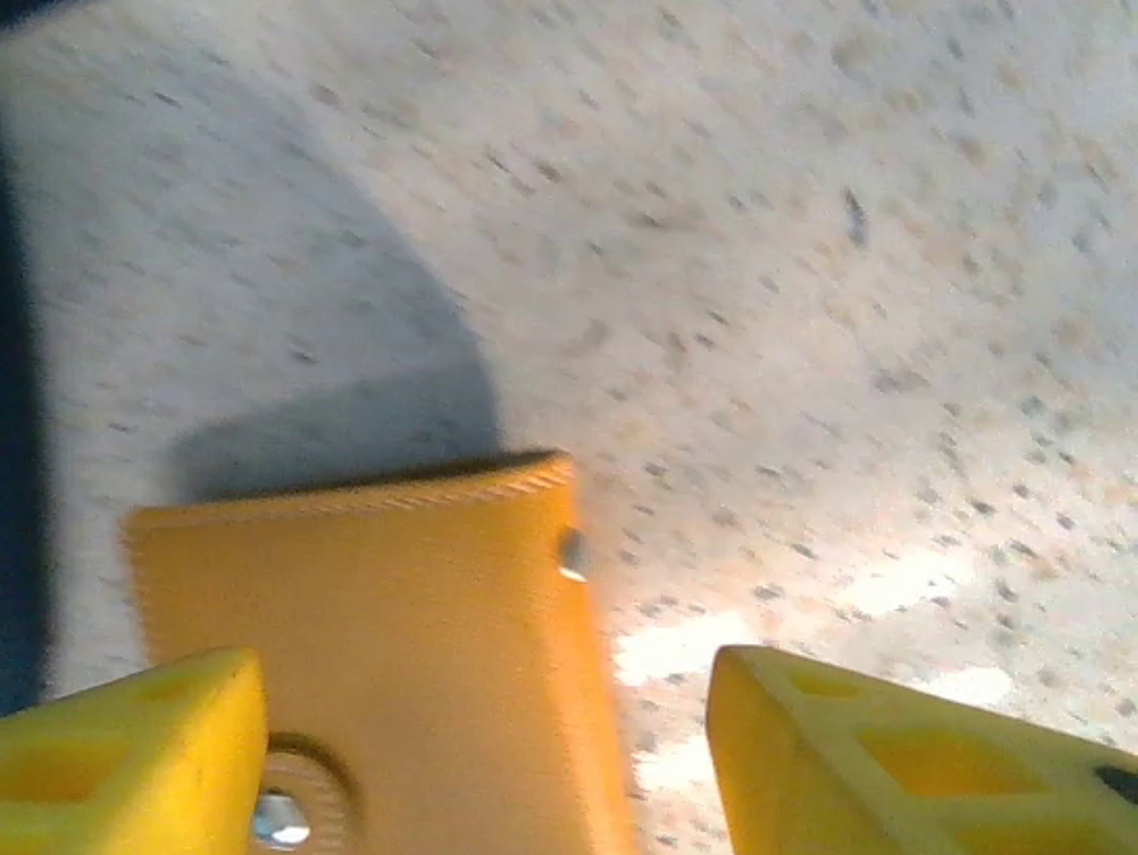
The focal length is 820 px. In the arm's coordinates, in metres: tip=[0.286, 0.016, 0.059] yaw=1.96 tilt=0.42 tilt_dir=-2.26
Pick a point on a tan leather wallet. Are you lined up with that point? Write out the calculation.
Tan leather wallet: at (413, 612)
Going straight down, the gripper lands at: (528, 596)
Error right in the image ~ -0.018 m
Error up in the image ~ -0.004 m
Image right, in the arm's axes = (cos(yaw), sin(yaw)) = (cos(1.96), sin(1.96)) = (-0.379, 0.925)
Image up, in the arm's axes = (-sin(yaw), cos(yaw)) = (-0.925, -0.379)
Move = error right * image right + error up * image up = -0.018 * (-0.379, 0.925) + (-0.004) * (-0.925, -0.379) = (0.011, -0.015) m
Goal = tip + move = (0.286, 0.016) + (0.011, -0.015) = (0.297, 0.001) m
Length of the move = sqrt(0.011**2 + (-0.015)**2) = 0.019 m
Lined up (within 0.02 m)? 0.019 < 0.02, so yes
